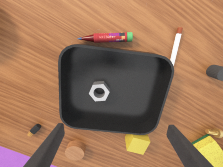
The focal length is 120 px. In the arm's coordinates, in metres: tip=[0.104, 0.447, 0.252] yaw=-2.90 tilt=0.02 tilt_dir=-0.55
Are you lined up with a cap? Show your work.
Cap: at (215, 72)
Where the gripper would land: (113, 81)
Offset right in the picture ~ 0.203 m
Offset up in the picture ~ 0.033 m
Picture right, in the arm's axes = (cos(yaw), sin(yaw)) = (cos(-2.90), sin(-2.90)) = (-0.971, -0.239)
Picture up, in the arm's axes = (-sin(yaw), cos(yaw)) = (0.239, -0.971)
Move = offset right * picture right + offset up * picture up = 0.203 * (-0.971, -0.239) + 0.033 * (0.239, -0.971) = (-0.189, -0.081) m
New position = tip + move = (0.104, 0.447) + (-0.189, -0.081) = (-0.085, 0.366) m
Distance to move = sqrt((-0.189)**2 + (-0.081)**2) = 0.206 m
Lined up (within 0.02 m)? 0.206 >= 0.02, so no
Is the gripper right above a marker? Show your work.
Marker: at (108, 37)
Where the gripper would land: (113, 81)
Offset right in the picture ~ -0.013 m
Offset up in the picture ~ 0.091 m
Picture right, in the arm's axes = (cos(yaw), sin(yaw)) = (cos(-2.90), sin(-2.90)) = (-0.971, -0.239)
Picture up, in the arm's axes = (-sin(yaw), cos(yaw)) = (0.239, -0.971)
Move = offset right * picture right + offset up * picture up = -0.013 * (-0.971, -0.239) + 0.091 * (0.239, -0.971) = (0.034, -0.085) m
New position = tip + move = (0.104, 0.447) + (0.034, -0.085) = (0.138, 0.362) m
Distance to move = sqrt(0.034**2 + (-0.085)**2) = 0.092 m
Lined up (within 0.02 m)? 0.092 >= 0.02, so no
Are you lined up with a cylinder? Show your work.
Cylinder: at (75, 150)
Where the gripper would land: (113, 81)
Offset right in the picture ~ -0.091 m
Offset up in the picture ~ -0.188 m
Picture right, in the arm's axes = (cos(yaw), sin(yaw)) = (cos(-2.90), sin(-2.90)) = (-0.971, -0.239)
Picture up, in the arm's axes = (-sin(yaw), cos(yaw)) = (0.239, -0.971)
Move = offset right * picture right + offset up * picture up = -0.091 * (-0.971, -0.239) + (-0.188) * (0.239, -0.971) = (0.043, 0.204) m
New position = tip + move = (0.104, 0.447) + (0.043, 0.204) = (0.147, 0.651) m
Distance to move = sqrt(0.043**2 + 0.204**2) = 0.208 m
Lined up (within 0.02 m)? 0.208 >= 0.02, so no
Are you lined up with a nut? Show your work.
Nut: at (99, 96)
Where the gripper would land: (113, 81)
Offset right in the picture ~ -0.029 m
Offset up in the picture ~ -0.032 m
Picture right, in the arm's axes = (cos(yaw), sin(yaw)) = (cos(-2.90), sin(-2.90)) = (-0.971, -0.239)
Picture up, in the arm's axes = (-sin(yaw), cos(yaw)) = (0.239, -0.971)
Move = offset right * picture right + offset up * picture up = -0.029 * (-0.971, -0.239) + (-0.032) * (0.239, -0.971) = (0.021, 0.038) m
New position = tip + move = (0.104, 0.447) + (0.021, 0.038) = (0.125, 0.485) m
Distance to move = sqrt(0.021**2 + 0.038**2) = 0.043 m
Lined up (within 0.02 m)? 0.043 >= 0.02, so no
